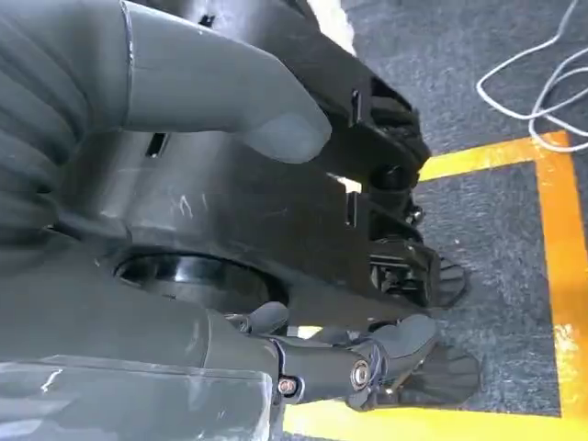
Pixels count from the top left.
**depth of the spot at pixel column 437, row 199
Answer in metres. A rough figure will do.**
0.78 m.

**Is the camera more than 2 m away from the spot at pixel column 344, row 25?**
No.

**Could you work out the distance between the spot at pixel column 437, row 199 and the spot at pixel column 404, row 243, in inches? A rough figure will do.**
20 in.

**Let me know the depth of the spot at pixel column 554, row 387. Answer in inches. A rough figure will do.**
21 in.

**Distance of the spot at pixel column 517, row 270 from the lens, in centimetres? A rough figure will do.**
64 cm.

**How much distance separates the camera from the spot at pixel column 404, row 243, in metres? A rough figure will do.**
0.32 m.

